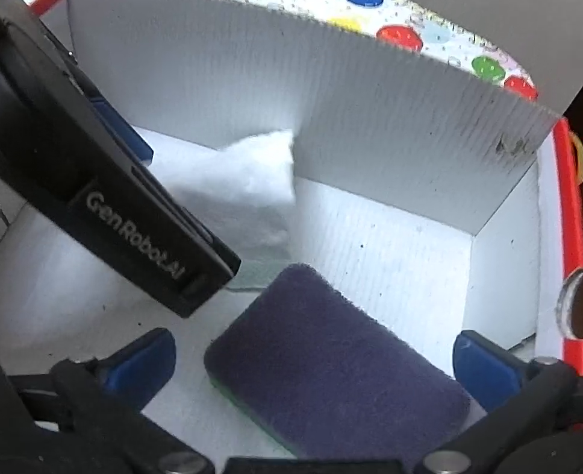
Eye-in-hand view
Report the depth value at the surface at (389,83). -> 20.0 cm
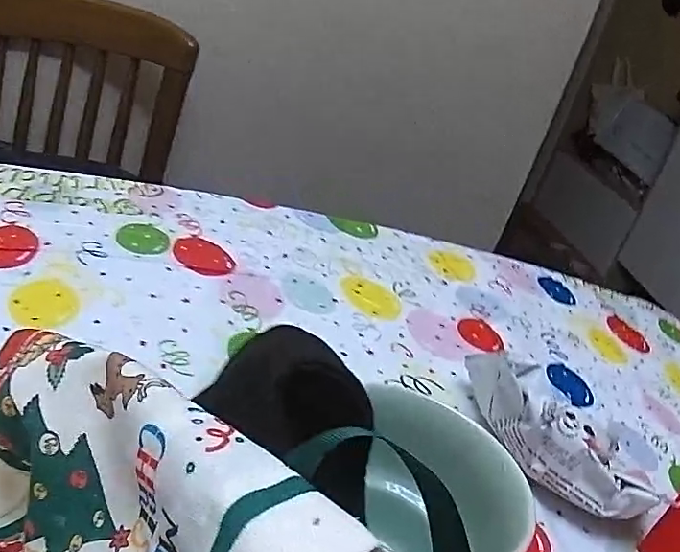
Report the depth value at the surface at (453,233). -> 143.1 cm
